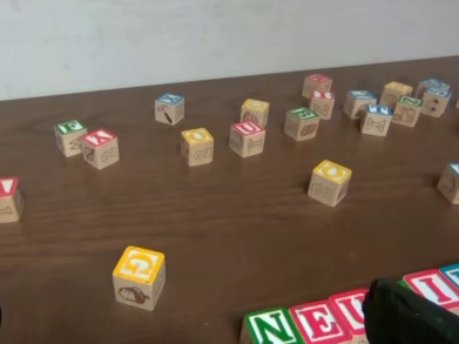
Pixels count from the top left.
[request] What's the distance between the gripper's fingertips and the green-faced cube near column 71, row 130? (Unit: cm)
[reply] I'd put it at 37.5 cm.
[request] I need to center on the pale block near column 141, row 268. Shift left or right?
[reply] I'm going with left.
[request] How far must the jaws travel forward to reach the level of the pale block near column 141, row 268? (Unit: cm)
[reply] About 14.3 cm, forward only.
